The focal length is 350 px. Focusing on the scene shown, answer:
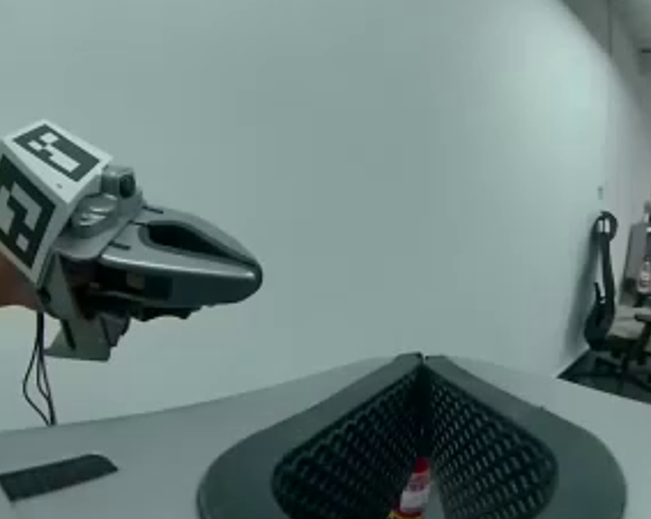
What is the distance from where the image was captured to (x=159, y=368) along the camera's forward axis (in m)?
0.709

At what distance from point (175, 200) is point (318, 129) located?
0.326 meters

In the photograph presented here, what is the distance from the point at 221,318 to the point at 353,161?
17.61 inches

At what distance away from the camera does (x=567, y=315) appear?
1.724 metres

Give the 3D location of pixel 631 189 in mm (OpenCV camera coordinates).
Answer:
(2403, -466, 2028)

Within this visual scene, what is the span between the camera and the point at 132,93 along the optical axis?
1.820 ft

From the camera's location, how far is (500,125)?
1024 millimetres

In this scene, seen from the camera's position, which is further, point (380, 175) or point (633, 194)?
point (633, 194)

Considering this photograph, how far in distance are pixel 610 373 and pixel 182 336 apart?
2.294m

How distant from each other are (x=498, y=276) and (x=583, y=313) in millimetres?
1218

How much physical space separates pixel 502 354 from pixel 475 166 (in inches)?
34.30

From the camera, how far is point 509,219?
3.860 feet

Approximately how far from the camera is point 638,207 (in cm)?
226.0

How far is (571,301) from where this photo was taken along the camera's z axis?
5.643ft

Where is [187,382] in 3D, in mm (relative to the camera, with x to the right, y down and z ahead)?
(-292, 259, 746)

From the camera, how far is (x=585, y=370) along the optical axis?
1.876 meters

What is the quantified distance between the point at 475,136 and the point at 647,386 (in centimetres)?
194.1

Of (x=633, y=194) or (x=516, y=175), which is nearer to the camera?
(x=516, y=175)

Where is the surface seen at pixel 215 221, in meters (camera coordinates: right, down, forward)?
(-0.216, -0.069, 0.692)

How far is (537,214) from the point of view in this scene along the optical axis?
128.1cm

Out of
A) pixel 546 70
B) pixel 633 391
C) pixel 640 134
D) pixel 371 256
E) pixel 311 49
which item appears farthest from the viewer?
pixel 640 134

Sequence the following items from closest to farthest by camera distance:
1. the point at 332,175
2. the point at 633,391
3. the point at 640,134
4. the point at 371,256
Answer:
the point at 332,175, the point at 371,256, the point at 633,391, the point at 640,134

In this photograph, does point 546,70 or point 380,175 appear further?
point 546,70
